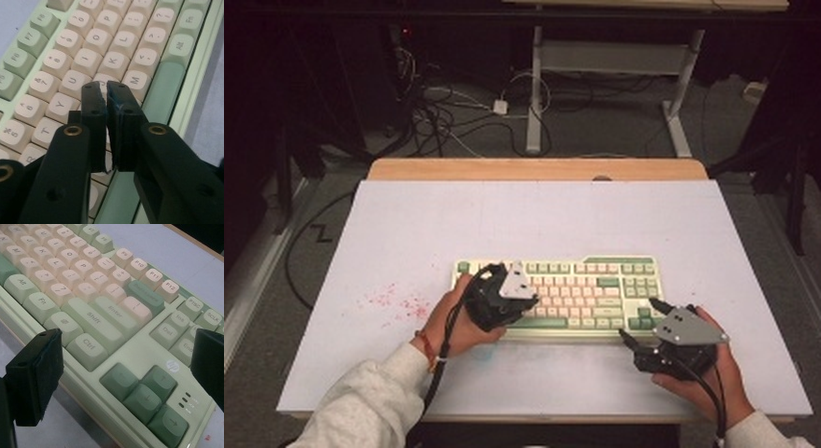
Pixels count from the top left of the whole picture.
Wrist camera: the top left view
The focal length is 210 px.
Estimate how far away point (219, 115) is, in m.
0.145
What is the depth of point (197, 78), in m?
0.137
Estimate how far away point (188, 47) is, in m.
0.138
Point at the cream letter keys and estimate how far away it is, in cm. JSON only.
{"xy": [47, 84], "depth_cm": 13.8}
